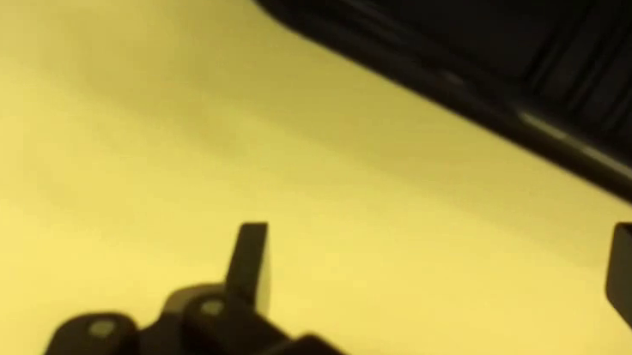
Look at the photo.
What depth would a depth sensor at the camera report for the surface at 343,157 in metres?
Answer:
0.214
What depth would a depth sensor at the camera report for the surface at 240,279 in metres?
Answer:
0.128
What depth would a depth sensor at the camera report for the surface at 373,346 in metres?
Answer:
0.242
What depth would a depth sensor at the camera report for the surface at 468,250 in metres?
Answer:
0.234
What depth would a depth sensor at the camera report for the surface at 69,46 in metres?
Answer:
0.187
What depth would a depth sensor at the camera report for the surface at 519,119 in metres?
Answer:
0.188
